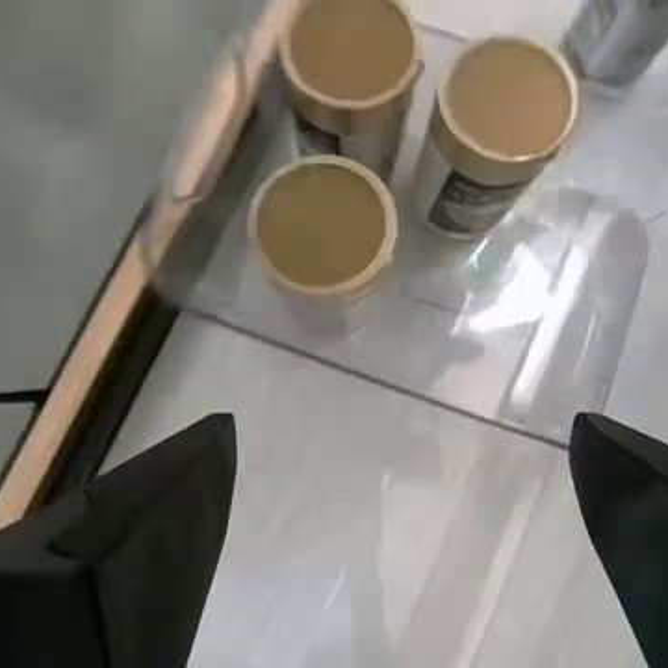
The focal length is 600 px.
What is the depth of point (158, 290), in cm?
33.9
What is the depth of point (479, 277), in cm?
35.4
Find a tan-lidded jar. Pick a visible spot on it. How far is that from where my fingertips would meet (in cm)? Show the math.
Where the fingertips would meet: pixel (410, 444), depth ~ 11.0 cm
Tan-lidded jar: pixel (347, 45), depth ~ 24.6 cm
Forward = object depth - fingertip depth = 24.6 - 11.0 = 13.6 cm
Right of the fingertips ~ -1.3 cm
Down from the fingertips ~ -14.0 cm
Distance = sqrt(forward**2 + right**2 + down**2) = sqrt(13.6**2 + (-1.3)**2 + (-14.0)**2) = 19.6 cm
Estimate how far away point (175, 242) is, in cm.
34.0
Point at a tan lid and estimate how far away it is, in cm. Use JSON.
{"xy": [323, 210], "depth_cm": 23.1}
